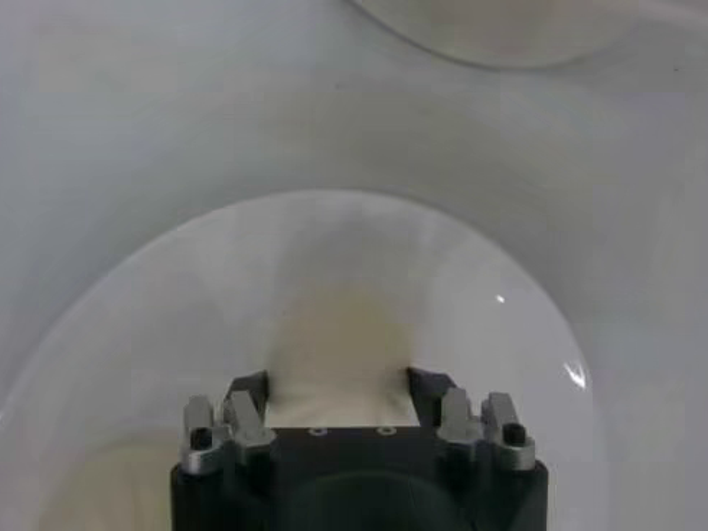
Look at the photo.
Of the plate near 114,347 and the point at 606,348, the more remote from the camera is the point at 606,348.
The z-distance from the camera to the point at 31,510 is 193 mm.
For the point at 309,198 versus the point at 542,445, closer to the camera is the point at 309,198.
